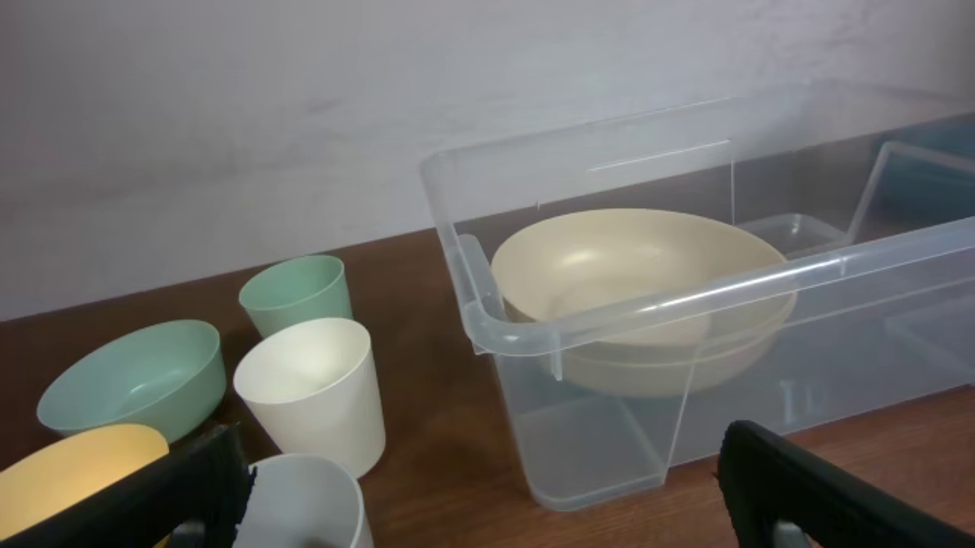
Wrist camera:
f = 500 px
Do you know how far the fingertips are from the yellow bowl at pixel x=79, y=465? 336 mm
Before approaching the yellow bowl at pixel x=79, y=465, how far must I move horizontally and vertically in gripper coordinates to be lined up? left by 252 mm, then down by 166 mm
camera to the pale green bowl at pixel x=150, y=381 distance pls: 415 mm
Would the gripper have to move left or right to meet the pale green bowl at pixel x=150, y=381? left
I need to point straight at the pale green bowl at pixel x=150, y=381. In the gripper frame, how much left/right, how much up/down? left by 287 mm, then down by 191 mm
